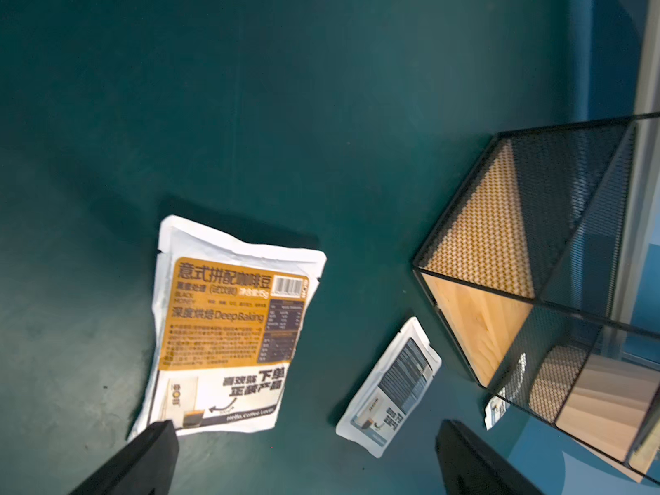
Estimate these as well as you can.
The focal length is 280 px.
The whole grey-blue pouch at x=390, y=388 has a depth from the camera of 0.265 m.
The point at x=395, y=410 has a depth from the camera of 0.282 m.
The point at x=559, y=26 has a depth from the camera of 0.322 m.
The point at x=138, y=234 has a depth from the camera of 0.124 m.
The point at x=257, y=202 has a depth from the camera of 0.157 m.
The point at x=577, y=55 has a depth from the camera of 0.360 m.
